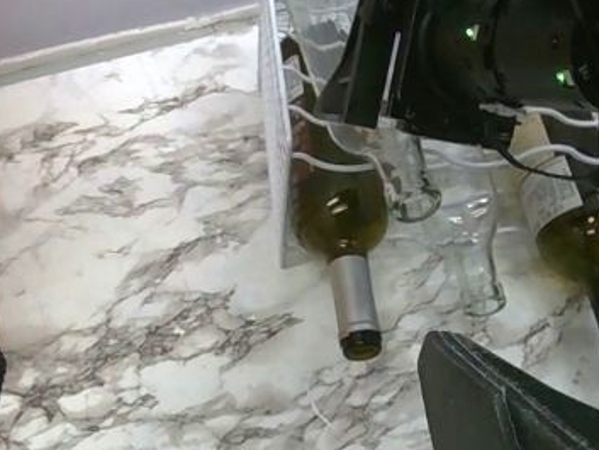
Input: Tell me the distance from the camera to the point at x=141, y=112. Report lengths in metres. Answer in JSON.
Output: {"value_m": 0.666}
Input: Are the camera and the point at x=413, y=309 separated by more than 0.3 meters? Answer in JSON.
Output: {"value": true}
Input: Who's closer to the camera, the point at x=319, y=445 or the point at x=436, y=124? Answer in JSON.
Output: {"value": "point at x=436, y=124"}
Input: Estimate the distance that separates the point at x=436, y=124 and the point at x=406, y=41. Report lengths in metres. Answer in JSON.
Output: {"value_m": 0.045}
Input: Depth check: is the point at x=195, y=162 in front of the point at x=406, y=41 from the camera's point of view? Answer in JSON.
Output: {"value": false}
